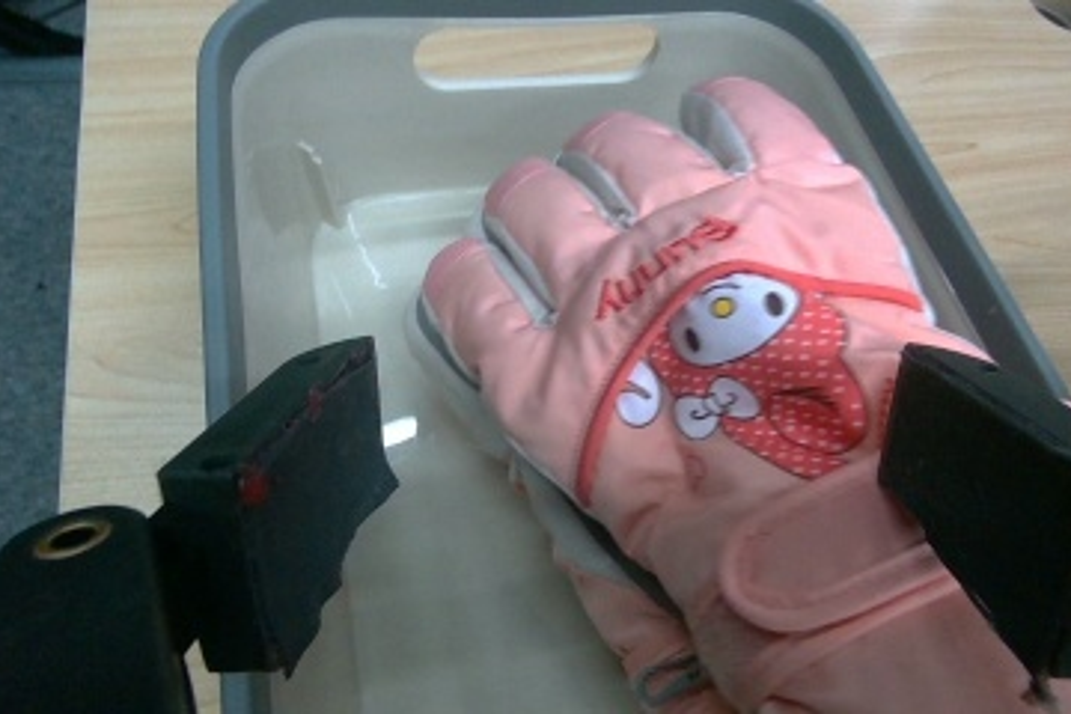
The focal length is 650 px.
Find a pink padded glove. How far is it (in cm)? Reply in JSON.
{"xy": [673, 313], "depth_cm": 11.6}
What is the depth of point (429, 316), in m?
0.163
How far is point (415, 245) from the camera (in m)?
0.247
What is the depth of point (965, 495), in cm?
7.9
